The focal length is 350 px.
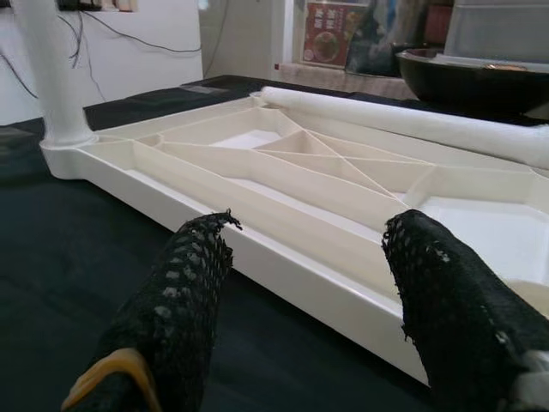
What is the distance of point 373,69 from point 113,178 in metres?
0.902

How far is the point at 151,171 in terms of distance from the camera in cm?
33.7

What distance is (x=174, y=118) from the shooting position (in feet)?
1.418

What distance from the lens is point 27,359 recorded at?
0.170 metres

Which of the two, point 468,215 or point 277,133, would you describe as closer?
point 468,215

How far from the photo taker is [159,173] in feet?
1.079

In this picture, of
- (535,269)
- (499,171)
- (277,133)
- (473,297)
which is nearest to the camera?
(473,297)

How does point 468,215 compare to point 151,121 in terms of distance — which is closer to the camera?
point 468,215

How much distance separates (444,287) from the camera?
0.221 feet

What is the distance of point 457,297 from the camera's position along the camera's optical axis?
0.209 feet

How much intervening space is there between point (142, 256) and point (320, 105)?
1.000 ft

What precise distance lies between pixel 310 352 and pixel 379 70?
3.232ft

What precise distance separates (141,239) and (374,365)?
0.589 feet

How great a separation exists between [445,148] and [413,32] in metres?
0.758

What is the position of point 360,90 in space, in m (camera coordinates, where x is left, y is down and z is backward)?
(-0.258, -0.333, -1.036)

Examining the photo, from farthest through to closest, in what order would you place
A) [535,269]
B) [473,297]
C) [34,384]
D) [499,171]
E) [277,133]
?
[277,133], [499,171], [535,269], [34,384], [473,297]

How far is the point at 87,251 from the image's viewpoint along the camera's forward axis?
24.3 cm

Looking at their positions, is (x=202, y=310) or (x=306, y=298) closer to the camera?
(x=202, y=310)

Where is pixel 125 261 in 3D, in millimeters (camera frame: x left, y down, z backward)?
(102, 41, -237)

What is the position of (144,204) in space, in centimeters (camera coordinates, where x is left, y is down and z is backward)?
(10.4, 0.2, -27.7)

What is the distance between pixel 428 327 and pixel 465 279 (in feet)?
0.049

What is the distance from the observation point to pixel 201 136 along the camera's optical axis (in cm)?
41.8

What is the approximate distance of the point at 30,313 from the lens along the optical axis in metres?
0.194
